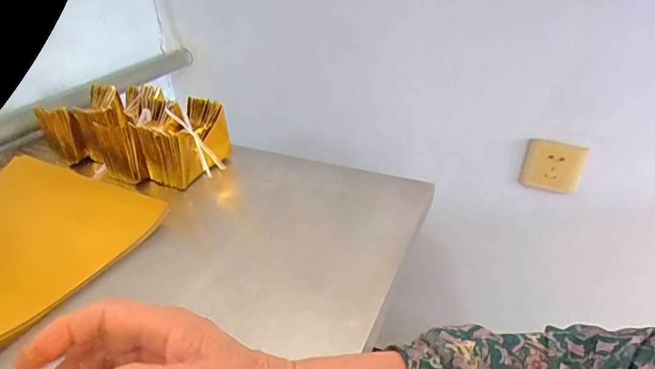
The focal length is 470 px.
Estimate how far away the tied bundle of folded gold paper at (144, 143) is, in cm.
62.0
